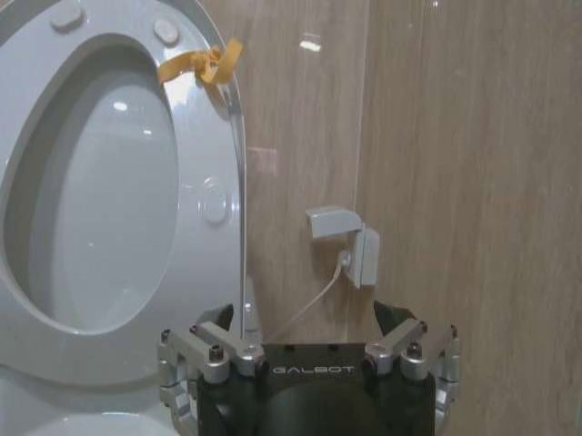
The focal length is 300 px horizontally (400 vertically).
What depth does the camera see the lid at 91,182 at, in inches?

16.2 inches.

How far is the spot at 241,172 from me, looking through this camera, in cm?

39.2 centimetres.

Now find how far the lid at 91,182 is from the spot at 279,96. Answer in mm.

436 millimetres.

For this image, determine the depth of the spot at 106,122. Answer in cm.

42.5 centimetres.

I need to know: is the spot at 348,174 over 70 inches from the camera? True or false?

False.

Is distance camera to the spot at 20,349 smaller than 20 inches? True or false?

True.

